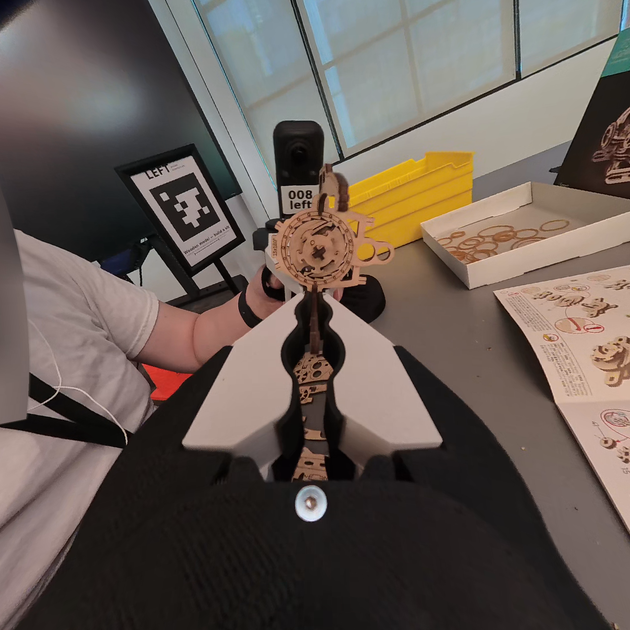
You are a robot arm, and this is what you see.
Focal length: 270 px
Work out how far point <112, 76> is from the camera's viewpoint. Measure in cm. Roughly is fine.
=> approximately 111 cm
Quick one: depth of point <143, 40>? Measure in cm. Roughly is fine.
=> approximately 106 cm
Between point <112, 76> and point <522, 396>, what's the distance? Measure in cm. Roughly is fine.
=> approximately 170 cm
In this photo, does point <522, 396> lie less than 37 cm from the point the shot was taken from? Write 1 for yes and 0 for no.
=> 1
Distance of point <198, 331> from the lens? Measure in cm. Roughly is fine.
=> approximately 44 cm
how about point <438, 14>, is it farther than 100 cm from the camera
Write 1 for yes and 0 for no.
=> 1
